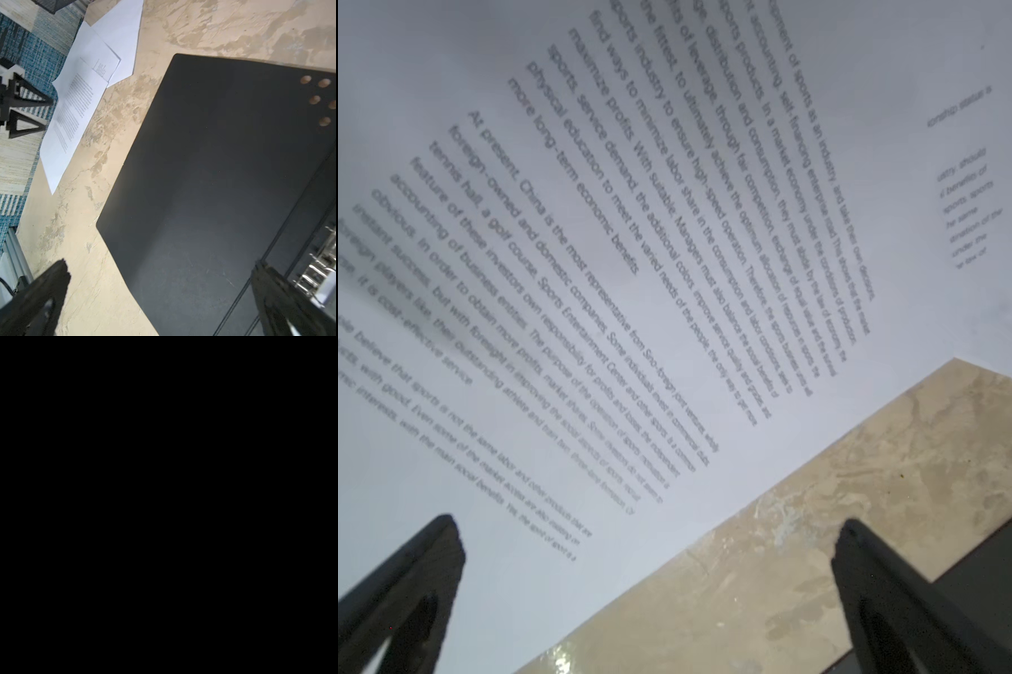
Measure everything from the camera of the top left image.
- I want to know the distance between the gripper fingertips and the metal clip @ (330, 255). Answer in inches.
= 5.6
